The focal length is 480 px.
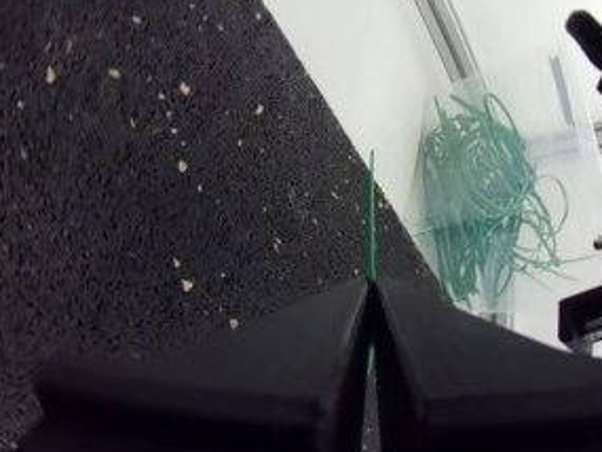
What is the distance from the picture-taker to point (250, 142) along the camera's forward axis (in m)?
0.24

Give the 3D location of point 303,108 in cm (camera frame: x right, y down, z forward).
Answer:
(0.1, -7.1, 28.6)

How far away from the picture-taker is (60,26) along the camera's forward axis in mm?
153

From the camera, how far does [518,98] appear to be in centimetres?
42.9

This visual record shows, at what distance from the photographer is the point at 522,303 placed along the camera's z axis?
1.440ft

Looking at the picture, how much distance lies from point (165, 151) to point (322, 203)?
0.12 meters

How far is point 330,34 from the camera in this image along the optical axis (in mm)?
350

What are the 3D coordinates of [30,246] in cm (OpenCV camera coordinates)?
(-8.9, 0.9, 13.9)

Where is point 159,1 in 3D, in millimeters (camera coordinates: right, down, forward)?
(-68, -99, 196)

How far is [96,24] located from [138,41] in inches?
0.87

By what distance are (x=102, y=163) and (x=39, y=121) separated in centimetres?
3.0

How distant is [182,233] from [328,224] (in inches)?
4.54

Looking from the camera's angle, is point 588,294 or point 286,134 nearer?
point 588,294

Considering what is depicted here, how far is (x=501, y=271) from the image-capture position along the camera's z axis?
0.43 meters

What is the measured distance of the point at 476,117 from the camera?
454 millimetres

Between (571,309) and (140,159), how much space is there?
0.596 feet

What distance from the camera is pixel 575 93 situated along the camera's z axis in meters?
0.37

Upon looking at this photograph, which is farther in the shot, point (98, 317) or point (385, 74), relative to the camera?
point (385, 74)

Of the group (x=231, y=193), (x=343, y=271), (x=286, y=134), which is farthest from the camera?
(x=343, y=271)

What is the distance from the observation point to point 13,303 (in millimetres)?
131

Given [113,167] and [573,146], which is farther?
[573,146]

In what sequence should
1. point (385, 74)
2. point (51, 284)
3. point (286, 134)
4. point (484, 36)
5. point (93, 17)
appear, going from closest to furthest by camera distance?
point (51, 284)
point (93, 17)
point (286, 134)
point (385, 74)
point (484, 36)

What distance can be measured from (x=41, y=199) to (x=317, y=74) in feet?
0.74
